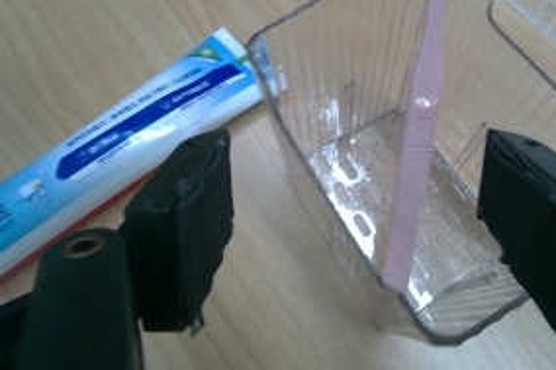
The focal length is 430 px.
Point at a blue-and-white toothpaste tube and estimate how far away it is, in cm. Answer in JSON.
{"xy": [2, 228], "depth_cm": 19.0}
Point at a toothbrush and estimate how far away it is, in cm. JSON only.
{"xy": [419, 141], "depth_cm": 16.2}
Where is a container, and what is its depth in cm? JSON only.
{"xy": [539, 85], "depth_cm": 15.1}
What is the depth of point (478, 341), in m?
0.195
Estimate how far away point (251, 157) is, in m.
0.238
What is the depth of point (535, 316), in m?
0.199
